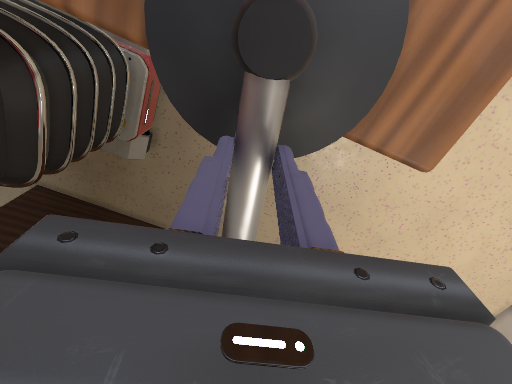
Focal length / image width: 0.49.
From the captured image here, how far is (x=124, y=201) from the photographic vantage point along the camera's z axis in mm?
1312

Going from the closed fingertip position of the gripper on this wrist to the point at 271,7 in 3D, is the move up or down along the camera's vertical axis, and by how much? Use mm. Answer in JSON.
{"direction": "up", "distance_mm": 76}

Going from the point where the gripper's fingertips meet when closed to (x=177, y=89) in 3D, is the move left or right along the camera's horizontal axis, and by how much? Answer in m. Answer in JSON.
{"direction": "left", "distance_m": 0.076}

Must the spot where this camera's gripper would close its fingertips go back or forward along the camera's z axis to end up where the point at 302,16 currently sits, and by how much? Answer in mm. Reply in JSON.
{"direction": "back", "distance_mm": 57}

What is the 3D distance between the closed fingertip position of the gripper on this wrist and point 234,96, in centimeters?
7.4

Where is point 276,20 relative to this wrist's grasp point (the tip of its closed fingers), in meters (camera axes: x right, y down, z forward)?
(0.014, -0.070, -0.056)

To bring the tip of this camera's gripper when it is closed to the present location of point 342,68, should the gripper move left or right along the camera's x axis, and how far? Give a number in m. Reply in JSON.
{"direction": "right", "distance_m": 0.079}

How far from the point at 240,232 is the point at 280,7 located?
0.166 metres

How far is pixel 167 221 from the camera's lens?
1.362 meters

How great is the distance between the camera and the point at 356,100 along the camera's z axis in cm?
25.3

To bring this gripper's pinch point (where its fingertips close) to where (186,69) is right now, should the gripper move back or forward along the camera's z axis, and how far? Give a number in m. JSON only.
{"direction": "forward", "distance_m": 0.036}

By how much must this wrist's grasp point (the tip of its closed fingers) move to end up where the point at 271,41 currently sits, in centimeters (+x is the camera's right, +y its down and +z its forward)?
(1.1, -6.1, -5.0)

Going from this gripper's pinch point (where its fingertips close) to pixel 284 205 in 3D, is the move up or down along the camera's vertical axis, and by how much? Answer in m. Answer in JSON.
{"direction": "down", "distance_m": 0.037}

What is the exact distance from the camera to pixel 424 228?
4.279ft

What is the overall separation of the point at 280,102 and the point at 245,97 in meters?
0.024

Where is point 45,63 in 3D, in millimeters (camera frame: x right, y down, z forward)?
(-420, -256, 516)

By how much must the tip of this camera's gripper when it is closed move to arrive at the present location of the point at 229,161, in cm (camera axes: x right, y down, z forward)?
(-1.5, 1.1, -4.7)

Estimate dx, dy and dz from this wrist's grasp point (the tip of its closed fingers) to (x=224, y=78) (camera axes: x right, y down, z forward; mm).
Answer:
(-27, -74, 31)

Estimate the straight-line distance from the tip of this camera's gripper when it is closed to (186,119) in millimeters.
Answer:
112
